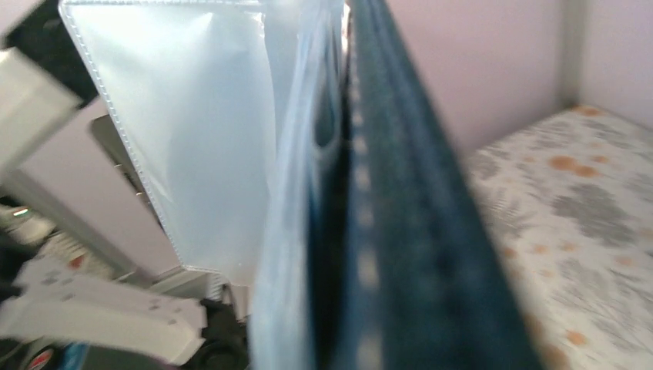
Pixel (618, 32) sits 550 mm from the camera.
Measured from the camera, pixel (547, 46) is 631 mm away.
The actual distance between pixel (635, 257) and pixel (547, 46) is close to 415 mm.
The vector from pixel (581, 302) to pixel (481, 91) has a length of 413 mm.
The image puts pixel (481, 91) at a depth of 655 mm.
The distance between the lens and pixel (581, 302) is 418 mm.
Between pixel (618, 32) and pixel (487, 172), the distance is 304 mm.
